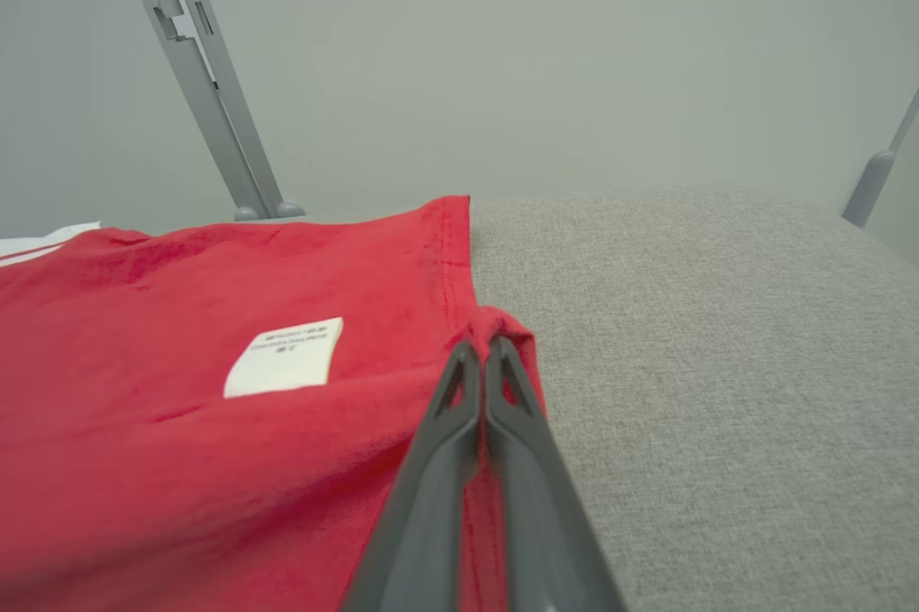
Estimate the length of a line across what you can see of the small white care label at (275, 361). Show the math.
True size ≈ 4.7 cm
Edges: (230, 370), (333, 350)
Size in the image = √((333 − 230)² + (370 − 350)²) = 105 px
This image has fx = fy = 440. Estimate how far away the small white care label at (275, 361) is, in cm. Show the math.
Depth = focal length × true size ÷ size in the image = 440 × 4.7 ÷ 105 = 19.7 cm
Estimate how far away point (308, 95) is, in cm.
57.2
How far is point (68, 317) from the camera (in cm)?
24.4
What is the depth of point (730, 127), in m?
0.625
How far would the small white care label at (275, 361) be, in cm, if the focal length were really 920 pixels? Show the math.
Depth = focal length × true size ÷ size in the image = 920 × 4.7 ÷ 105 = 41.2 cm
